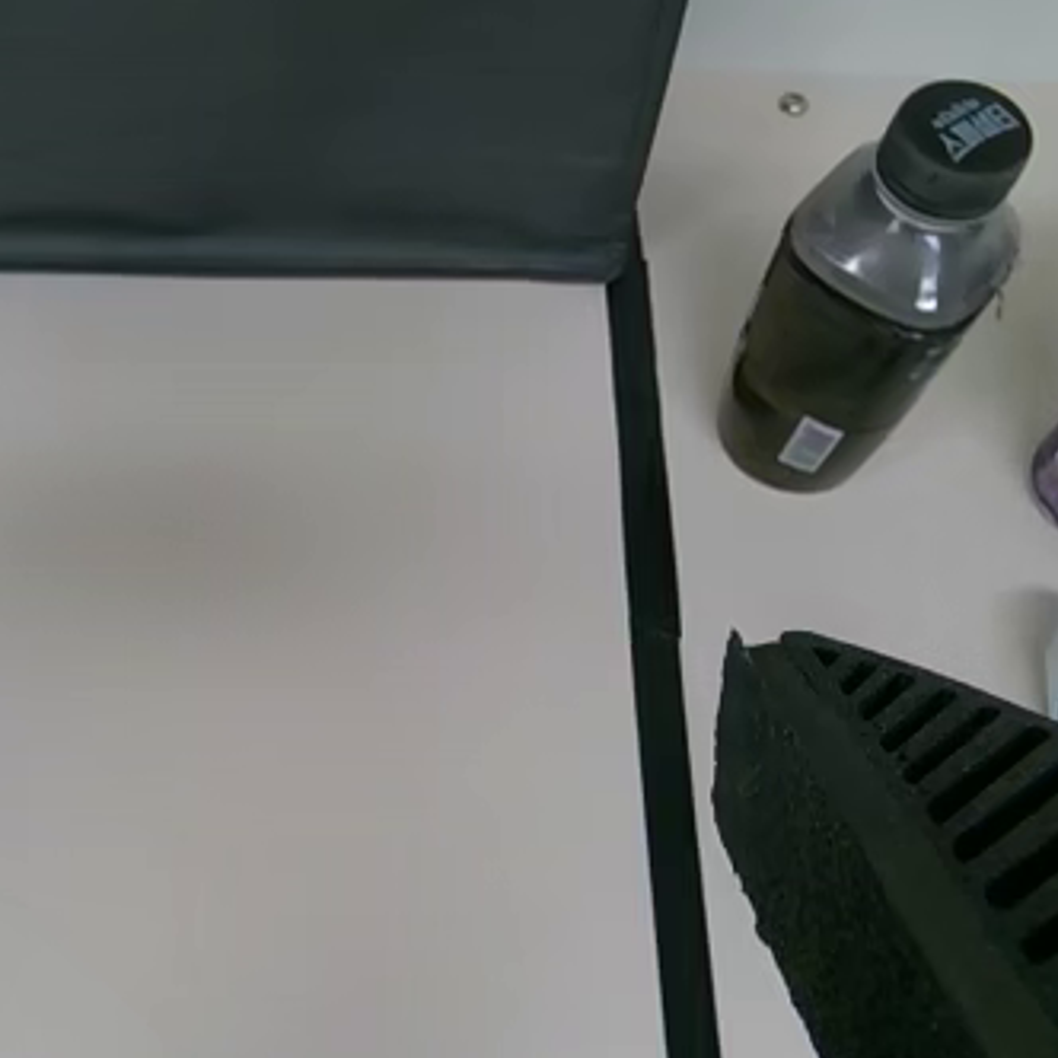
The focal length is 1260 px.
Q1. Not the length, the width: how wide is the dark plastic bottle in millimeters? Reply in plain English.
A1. The dark plastic bottle: about 67 mm.

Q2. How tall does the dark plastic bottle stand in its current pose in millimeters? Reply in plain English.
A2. I'd say 169 mm.

